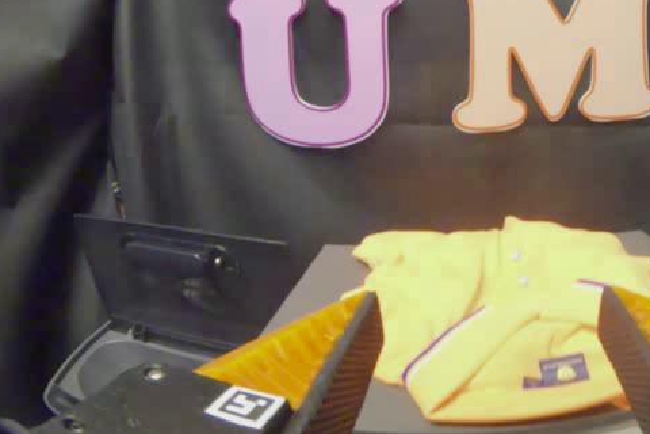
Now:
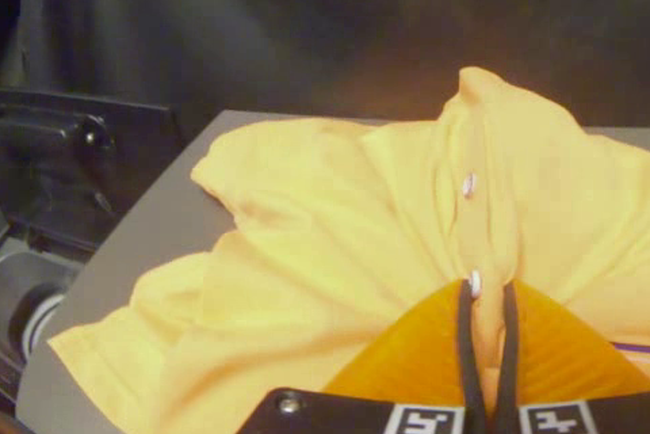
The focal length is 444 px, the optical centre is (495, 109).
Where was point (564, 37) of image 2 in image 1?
[552, 179]
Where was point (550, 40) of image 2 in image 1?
[542, 182]
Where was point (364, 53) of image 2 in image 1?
[407, 204]
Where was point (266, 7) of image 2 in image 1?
[327, 171]
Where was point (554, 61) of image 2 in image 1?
[548, 198]
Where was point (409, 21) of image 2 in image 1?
[438, 179]
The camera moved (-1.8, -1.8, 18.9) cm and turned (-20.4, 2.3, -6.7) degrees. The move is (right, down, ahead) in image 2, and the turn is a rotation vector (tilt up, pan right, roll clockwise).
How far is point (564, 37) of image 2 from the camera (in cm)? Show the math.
Same point in image 1: (552, 179)
Lens distortion: too large to triangulate
Estimated depth ≈ 50.8 cm
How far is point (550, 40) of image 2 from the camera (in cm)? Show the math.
Same point in image 1: (542, 182)
Lens distortion: too large to triangulate
Estimated depth ≈ 50.9 cm
